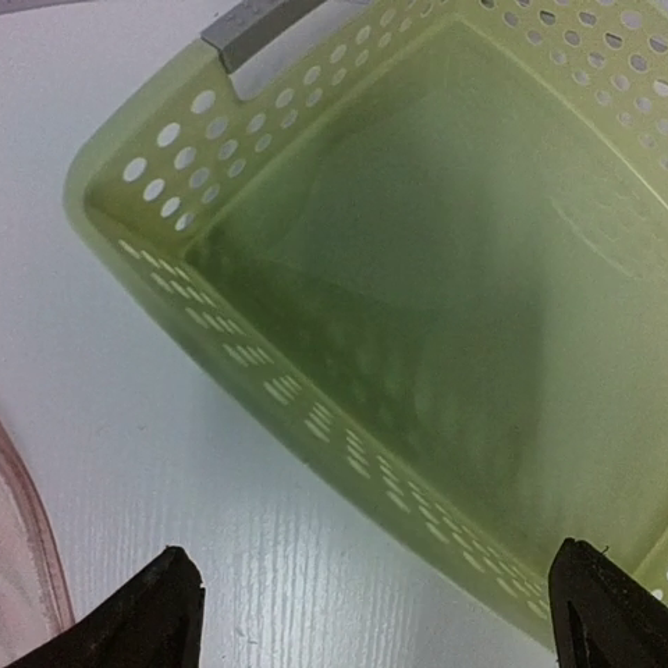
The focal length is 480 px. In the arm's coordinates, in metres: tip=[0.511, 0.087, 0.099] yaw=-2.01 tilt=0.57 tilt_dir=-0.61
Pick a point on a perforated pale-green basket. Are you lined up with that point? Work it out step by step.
Perforated pale-green basket: pixel (498, 256)
Going straight down, the gripper lands at: (352, 485)
Error right in the image: about 0.066 m
Error up in the image: about 0.097 m
Image right, in the arm's axes = (cos(yaw), sin(yaw)) = (cos(-2.01), sin(-2.01)) = (-0.425, -0.905)
Image up, in the arm's axes = (-sin(yaw), cos(yaw)) = (0.905, -0.425)
Move = error right * image right + error up * image up = 0.066 * (-0.425, -0.905) + 0.097 * (0.905, -0.425) = (0.060, -0.101) m
Target = tip + move = (0.511, 0.087) + (0.060, -0.101) = (0.571, -0.014) m
Distance to move = sqrt(0.060^2 + (-0.101)^2) = 0.117 m
Lined up (within 0.02 m)? 0.117 >= 0.02, so no
